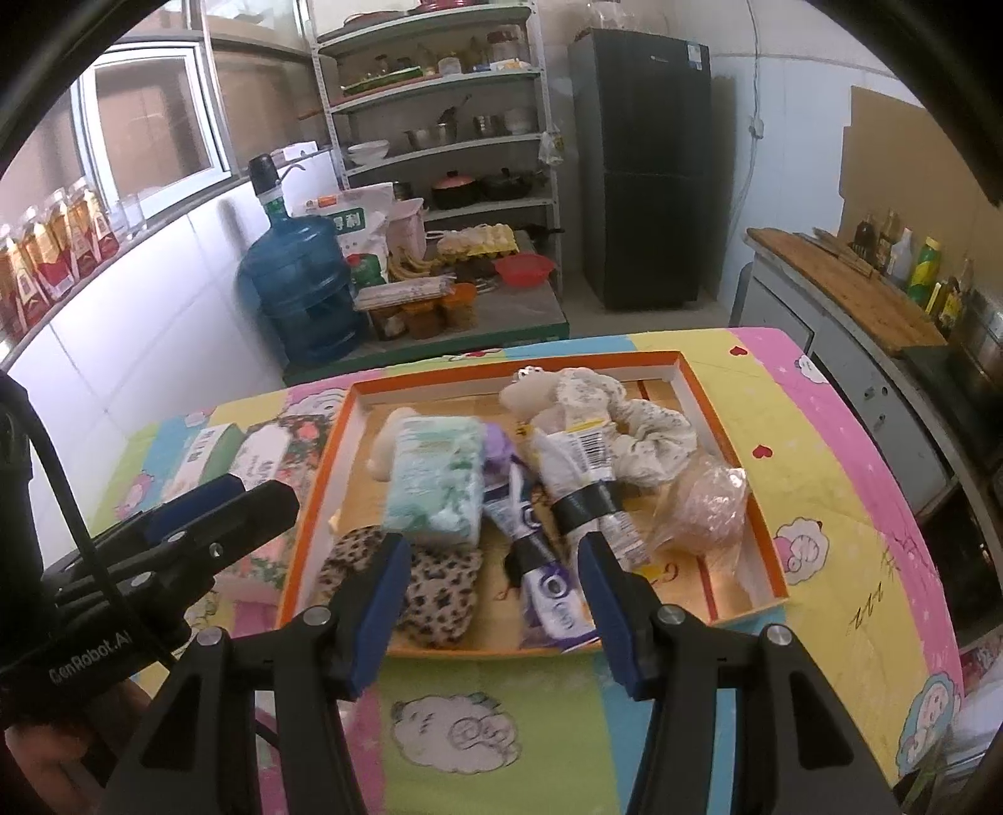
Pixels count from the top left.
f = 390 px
Approaching the pale tissue pack to sweep it apart from the floral scrunchie: come at it from the left or right, in camera terms?
Right

To reach the floral scrunchie from the image centre, should the gripper move towards or away from the image's right edge?
Towards

